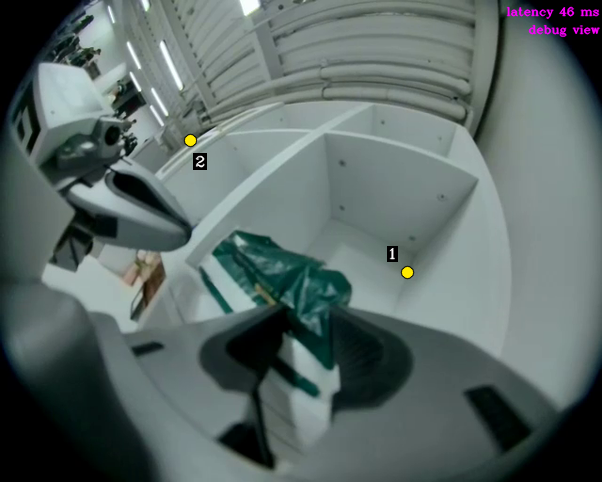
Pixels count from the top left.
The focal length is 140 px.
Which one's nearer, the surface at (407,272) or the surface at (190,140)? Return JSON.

{"answer": "surface at (407,272)"}

